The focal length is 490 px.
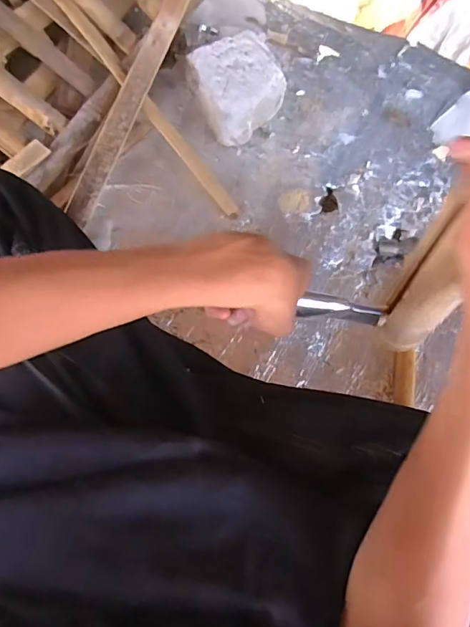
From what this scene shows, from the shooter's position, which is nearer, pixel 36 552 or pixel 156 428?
pixel 36 552

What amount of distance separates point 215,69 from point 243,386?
0.455 metres

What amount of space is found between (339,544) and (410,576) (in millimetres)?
63

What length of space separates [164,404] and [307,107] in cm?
53.8

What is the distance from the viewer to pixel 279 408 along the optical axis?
0.512 m

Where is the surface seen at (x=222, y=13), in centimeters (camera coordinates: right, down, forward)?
(-2.1, -50.9, 83.2)

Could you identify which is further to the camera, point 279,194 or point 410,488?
point 279,194

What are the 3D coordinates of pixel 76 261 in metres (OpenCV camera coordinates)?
(-0.108, -0.035, 0.333)

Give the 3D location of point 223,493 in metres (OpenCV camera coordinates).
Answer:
(-0.010, 0.146, 0.397)

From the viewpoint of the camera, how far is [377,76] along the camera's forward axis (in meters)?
0.787

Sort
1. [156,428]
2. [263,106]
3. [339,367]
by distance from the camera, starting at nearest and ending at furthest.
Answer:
1. [156,428]
2. [339,367]
3. [263,106]

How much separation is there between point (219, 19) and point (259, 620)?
2.827 feet

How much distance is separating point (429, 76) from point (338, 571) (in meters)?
0.755

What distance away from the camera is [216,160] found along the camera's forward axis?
0.729 m

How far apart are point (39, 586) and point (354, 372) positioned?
0.419 m

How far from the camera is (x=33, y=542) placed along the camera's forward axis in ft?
1.119

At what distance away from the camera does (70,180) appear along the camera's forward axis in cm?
69.8

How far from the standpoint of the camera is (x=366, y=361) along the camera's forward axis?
62.9cm

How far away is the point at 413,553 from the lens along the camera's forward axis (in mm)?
335

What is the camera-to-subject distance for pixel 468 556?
331 millimetres

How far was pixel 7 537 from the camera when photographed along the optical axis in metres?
0.340

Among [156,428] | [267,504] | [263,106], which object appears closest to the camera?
[267,504]

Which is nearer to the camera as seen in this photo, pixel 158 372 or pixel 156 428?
pixel 156 428
